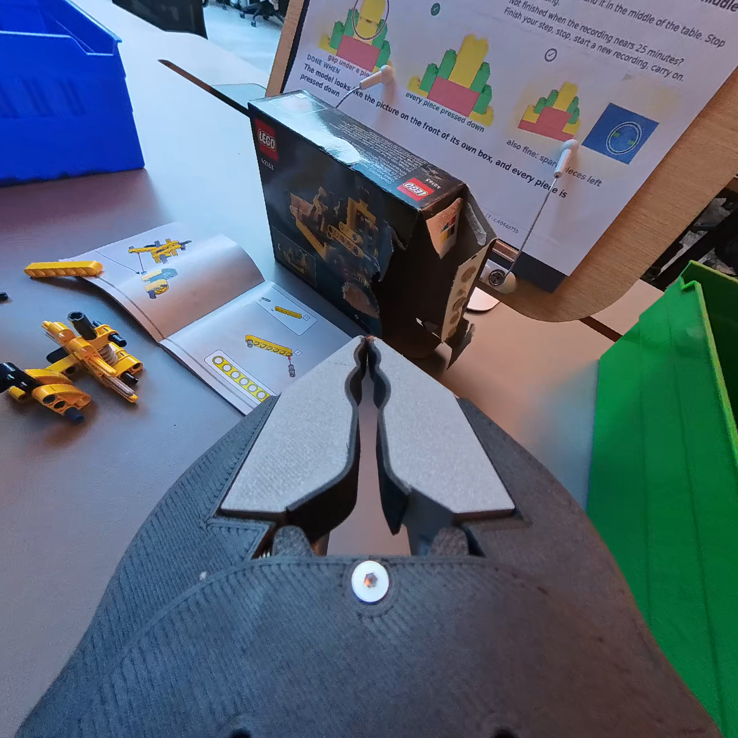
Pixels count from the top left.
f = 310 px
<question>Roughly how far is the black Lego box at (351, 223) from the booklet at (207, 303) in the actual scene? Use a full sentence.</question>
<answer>The distance of the black Lego box at (351, 223) from the booklet at (207, 303) is about 0.13 meters.</answer>
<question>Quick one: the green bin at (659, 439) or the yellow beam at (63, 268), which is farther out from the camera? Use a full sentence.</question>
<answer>Between the yellow beam at (63, 268) and the green bin at (659, 439), the object deeper in the scene is the yellow beam.</answer>
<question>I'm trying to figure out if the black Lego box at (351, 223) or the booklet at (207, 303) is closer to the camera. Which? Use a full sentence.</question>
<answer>Between the booklet at (207, 303) and the black Lego box at (351, 223), the nearer to the camera turns out to be the black Lego box.</answer>
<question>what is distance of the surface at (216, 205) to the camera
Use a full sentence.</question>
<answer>The scene depth at the surface at (216, 205) is 0.33 meters.</answer>
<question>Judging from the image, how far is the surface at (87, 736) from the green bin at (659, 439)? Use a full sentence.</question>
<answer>Measured point to point, the surface at (87, 736) and the green bin at (659, 439) are 0.24 meters apart.</answer>
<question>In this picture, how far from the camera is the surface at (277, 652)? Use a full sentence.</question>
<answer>Seen from the camera, the surface at (277, 652) lies at a depth of 0.04 meters.</answer>
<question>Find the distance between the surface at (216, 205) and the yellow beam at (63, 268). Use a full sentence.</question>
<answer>The actual distance between the surface at (216, 205) and the yellow beam at (63, 268) is close to 0.16 meters.</answer>
